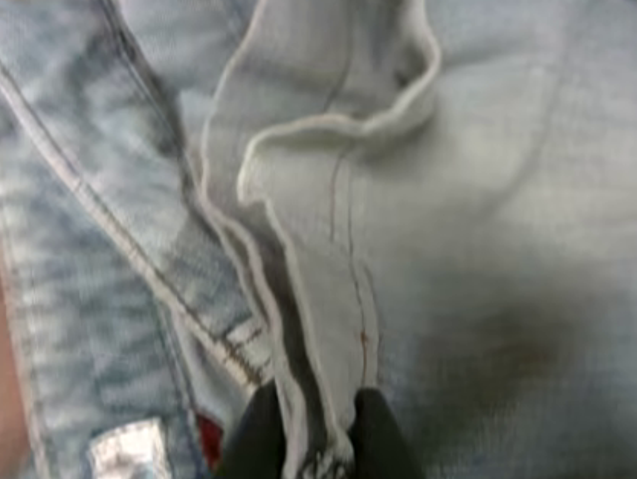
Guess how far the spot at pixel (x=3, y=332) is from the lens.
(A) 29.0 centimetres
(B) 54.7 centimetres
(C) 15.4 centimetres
(C) 15.4 centimetres
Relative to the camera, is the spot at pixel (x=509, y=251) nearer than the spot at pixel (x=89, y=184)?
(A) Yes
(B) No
(B) No
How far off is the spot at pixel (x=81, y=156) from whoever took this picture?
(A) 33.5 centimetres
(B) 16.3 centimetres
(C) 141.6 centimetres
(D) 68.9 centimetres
(B) 16.3 centimetres
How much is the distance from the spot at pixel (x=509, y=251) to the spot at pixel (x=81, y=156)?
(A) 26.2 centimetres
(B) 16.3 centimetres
(B) 16.3 centimetres
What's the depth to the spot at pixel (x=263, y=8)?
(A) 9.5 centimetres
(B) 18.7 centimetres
(B) 18.7 centimetres
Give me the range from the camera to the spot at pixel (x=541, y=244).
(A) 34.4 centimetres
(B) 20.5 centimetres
(B) 20.5 centimetres
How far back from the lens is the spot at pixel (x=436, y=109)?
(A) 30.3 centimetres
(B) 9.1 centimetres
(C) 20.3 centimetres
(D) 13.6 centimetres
(C) 20.3 centimetres
